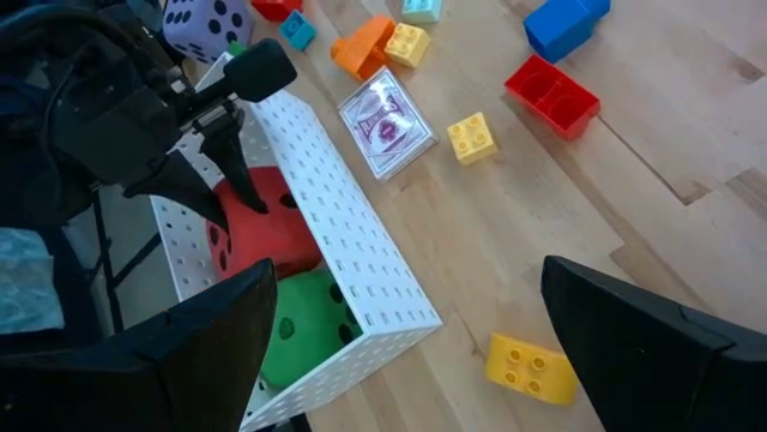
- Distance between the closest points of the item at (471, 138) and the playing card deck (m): 0.016 metres
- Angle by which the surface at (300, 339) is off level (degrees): 8°
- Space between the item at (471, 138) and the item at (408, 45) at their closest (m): 0.087 metres
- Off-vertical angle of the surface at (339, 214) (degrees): 1°
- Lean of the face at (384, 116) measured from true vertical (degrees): 90°
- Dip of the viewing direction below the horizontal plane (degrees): 59°
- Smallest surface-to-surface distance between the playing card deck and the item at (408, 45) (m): 0.012 metres
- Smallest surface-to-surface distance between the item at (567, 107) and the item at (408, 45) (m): 0.111 metres
